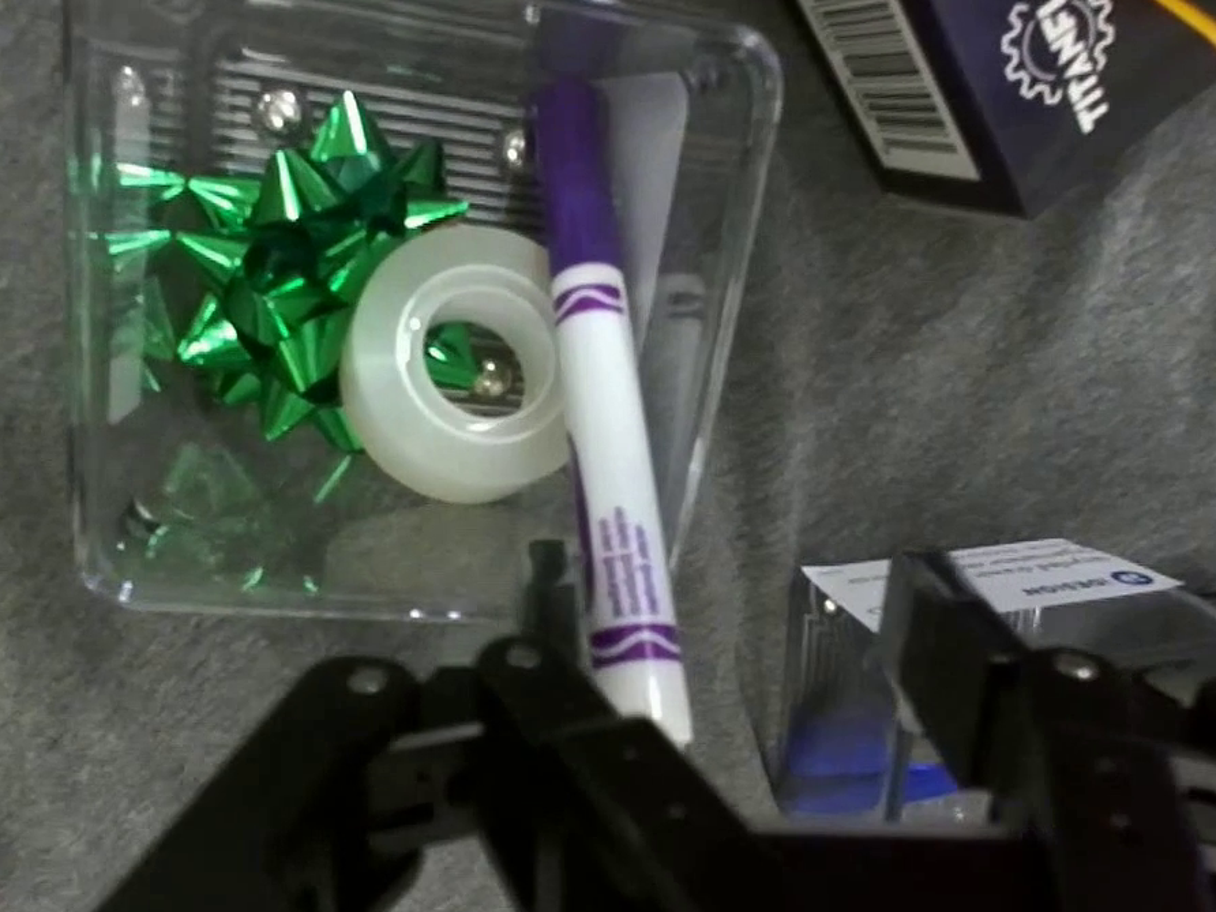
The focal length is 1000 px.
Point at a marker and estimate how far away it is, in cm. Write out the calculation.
Position in the image: (612, 438)
Endpoints: (565, 420), (646, 409)
Apparent size = √((646 - 565)² + (420 - 409)²) = 82 px
True size ≈ 1.5 cm
Distance = focal length × true size / apparent size = 1000 × 1.5 / 82 = 18.3 cm
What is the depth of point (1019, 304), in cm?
26.1
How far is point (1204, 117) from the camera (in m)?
0.252
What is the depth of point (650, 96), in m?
0.210
